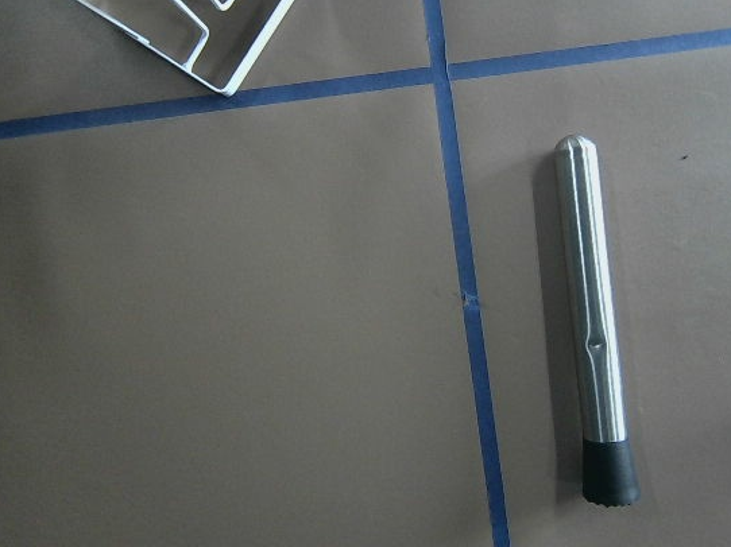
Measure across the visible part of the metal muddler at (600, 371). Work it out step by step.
Actual size: about 20.8 cm
Edge pixels: (581, 137), (612, 506)
Size in pixels = sqrt((612 - 581)^2 + (506 - 137)^2) = 370 px
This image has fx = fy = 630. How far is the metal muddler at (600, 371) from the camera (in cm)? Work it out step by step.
Distance = focal length * actual size / size in pixels = 630 * 20.8 / 370 = 35.4 cm
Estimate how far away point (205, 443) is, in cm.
36.4
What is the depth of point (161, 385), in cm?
36.3
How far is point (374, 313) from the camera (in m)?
0.366
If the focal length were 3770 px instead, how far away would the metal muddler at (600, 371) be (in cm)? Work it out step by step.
Distance = focal length * actual size / size in pixels = 3770 * 20.8 / 370 = 211.9 cm
